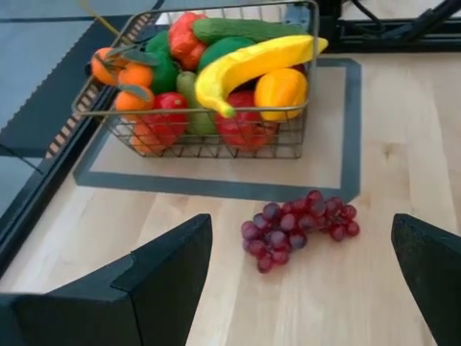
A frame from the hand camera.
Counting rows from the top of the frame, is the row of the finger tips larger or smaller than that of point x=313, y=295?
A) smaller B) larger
A

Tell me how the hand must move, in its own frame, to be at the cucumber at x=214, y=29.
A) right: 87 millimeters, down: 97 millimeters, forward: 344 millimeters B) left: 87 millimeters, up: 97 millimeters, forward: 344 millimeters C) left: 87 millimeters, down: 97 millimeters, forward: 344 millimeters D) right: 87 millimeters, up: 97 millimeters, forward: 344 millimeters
B

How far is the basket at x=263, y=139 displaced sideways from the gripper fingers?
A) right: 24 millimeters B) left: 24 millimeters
B

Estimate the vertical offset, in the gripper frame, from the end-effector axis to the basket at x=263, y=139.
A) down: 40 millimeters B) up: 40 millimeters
A

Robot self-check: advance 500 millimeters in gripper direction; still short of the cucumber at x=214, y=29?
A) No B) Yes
A

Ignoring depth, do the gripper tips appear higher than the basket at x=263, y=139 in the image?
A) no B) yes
A

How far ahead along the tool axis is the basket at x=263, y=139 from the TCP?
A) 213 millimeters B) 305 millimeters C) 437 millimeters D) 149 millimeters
B

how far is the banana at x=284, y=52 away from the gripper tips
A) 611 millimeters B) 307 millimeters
B

